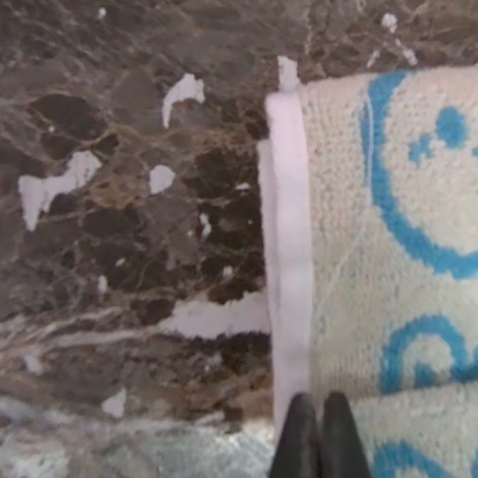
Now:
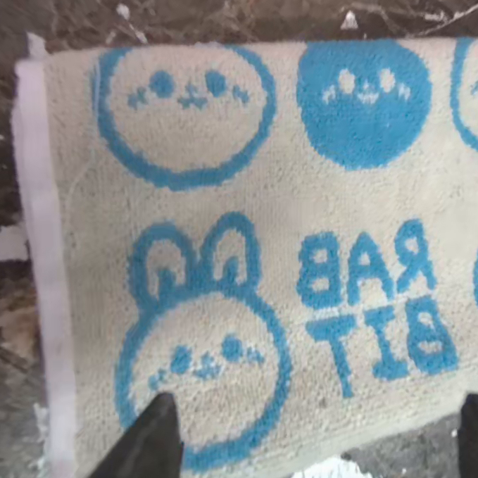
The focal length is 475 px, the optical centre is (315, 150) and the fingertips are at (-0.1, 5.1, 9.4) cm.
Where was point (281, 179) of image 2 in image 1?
out of view
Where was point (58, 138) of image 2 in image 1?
[321, 206]
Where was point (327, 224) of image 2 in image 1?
out of view
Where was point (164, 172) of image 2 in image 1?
[448, 253]
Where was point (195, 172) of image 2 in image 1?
out of view
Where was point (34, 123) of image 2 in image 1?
[292, 182]
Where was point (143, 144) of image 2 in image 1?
[427, 215]
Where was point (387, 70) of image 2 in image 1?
out of view
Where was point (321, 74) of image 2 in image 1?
out of view
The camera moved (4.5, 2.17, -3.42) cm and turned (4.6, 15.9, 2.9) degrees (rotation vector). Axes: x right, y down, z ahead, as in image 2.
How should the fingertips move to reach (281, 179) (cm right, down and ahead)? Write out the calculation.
In image 1: out of view, so can't triangulate
Estimated depth ≈ 14.9 cm
Right of the camera = (x − centre x) × depth ÷ focal length = (281 − 315) × 14.9 ÷ 475 = -1.1 cm
Down from the camera = (y − centre y) × depth ÷ focal length = (179 − 150) × 14.9 ÷ 475 = 0.9 cm
From the fingertips = (right, down, depth) − fingertips = (-1.1, 0.9, 14.9) − (-0.1, 5.1, 9.4) = (-1.0, -4.2, 5.5) cm
Between the fingers? no
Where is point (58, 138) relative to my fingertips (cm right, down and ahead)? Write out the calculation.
In image 1: (321, 206)
Lens distortion: small
Without the rotation = (321, 206) rotated by (-4.6, -15.9, -2.9) degrees = (189, 251)
Disparity in x = 189 − 58 = 131 px
Pixels from centre = 189 − 315 = -126 px
Depth = (focal length × move right − pixels from centre × move ahead) ÷ disparity = (475 × 4.5 − (-126) × (-3.42)) ÷ 131 = (2137.5 − 430.92) ÷ 131 = 1706.58 ÷ 131 = 13.0 cm
Right of the camera = (x − centre x) × depth ÷ focal length = (58 − 315) × 13.0 ÷ 475 = -7.0 cm
Down from the camera = (y − centre y) × depth ÷ focal length = (138 − 150) × 13.0 ÷ 475 = -0.3 cm
From the fingertips = (right, down, depth) − fingertips = (-7.0, -0.3, 13.0) − (-0.1, 5.1, 9.4) = (-6.9, -5.4, 3.6) cm
Between the fingers? no
